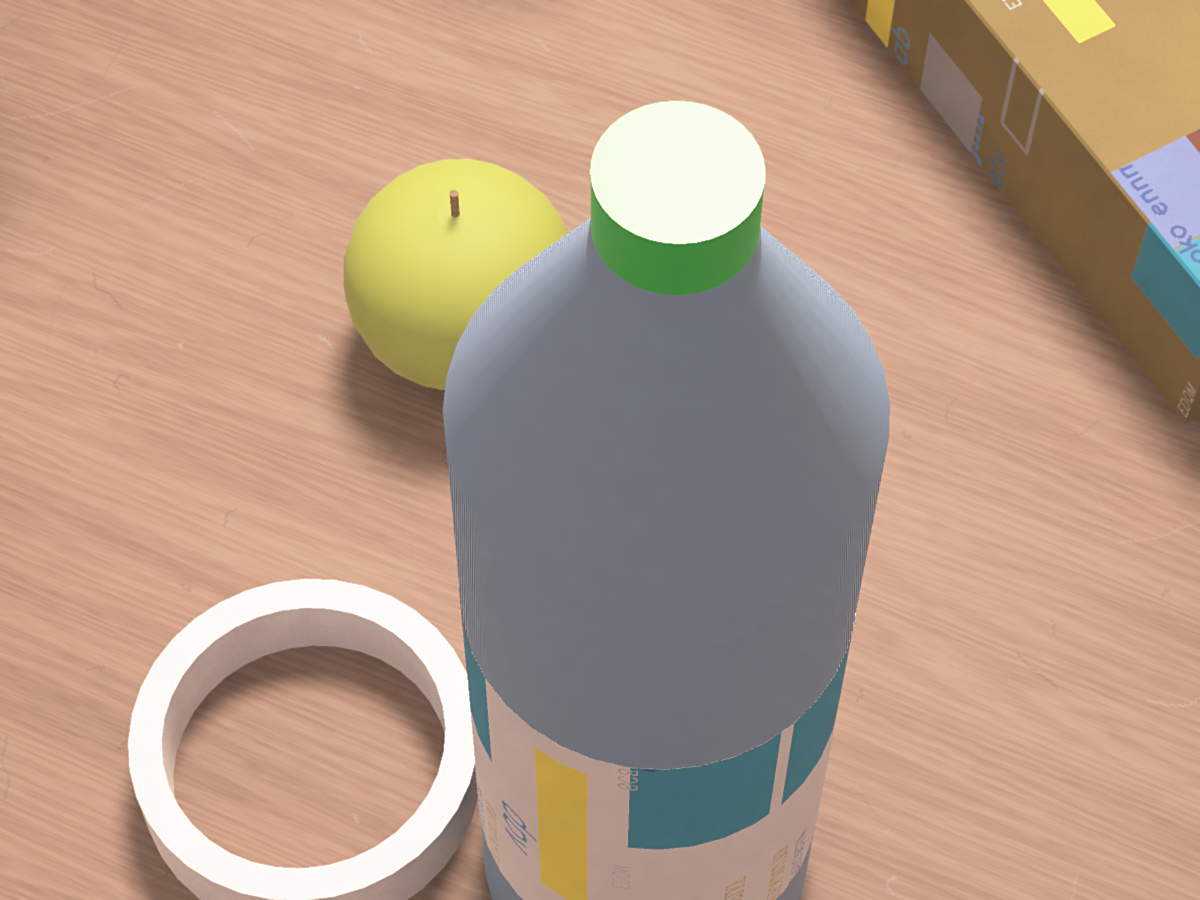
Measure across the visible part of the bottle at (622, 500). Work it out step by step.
Actual span ≈ 8.3 cm
Opposite edges: (451, 500), (876, 500)
Span in pixels = 876 − 451 = 425 px
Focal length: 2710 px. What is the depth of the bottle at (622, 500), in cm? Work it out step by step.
Distance from the camera = focal length × actual span ÷ span in pixels = 2710 × 8.3 ÷ 425 = 52.9 cm
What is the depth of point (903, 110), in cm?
85.8
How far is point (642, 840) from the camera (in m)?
0.613
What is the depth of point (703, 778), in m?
0.584
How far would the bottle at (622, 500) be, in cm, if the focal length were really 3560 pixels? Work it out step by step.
Distance from the camera = focal length × actual span ÷ span in pixels = 3560 × 8.3 ÷ 425 = 69.5 cm
